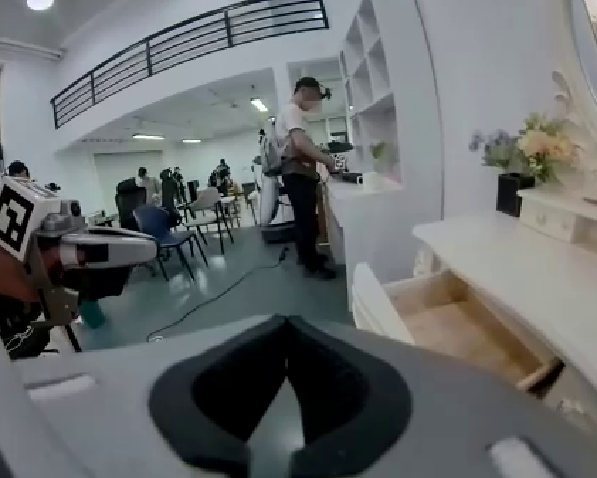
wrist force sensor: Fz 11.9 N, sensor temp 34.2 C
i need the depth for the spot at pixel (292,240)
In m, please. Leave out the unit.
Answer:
2.73
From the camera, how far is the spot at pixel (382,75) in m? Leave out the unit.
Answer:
1.09
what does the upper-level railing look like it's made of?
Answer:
dark-painted metal
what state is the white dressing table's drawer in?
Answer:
The drawer is pulled open.
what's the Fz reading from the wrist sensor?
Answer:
Fz is reading 11.9 N.
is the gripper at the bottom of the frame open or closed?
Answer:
closed, tips touching
